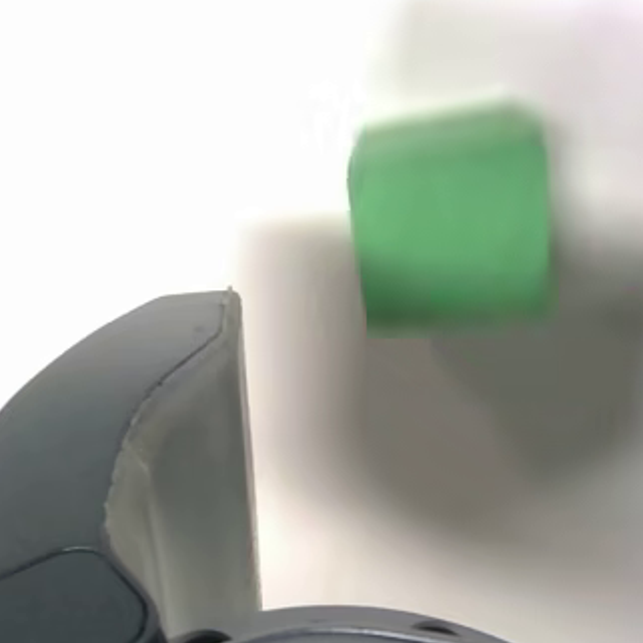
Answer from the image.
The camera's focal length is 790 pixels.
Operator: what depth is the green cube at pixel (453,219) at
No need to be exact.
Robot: 6 in
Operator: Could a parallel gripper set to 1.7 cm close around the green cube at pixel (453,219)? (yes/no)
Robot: No
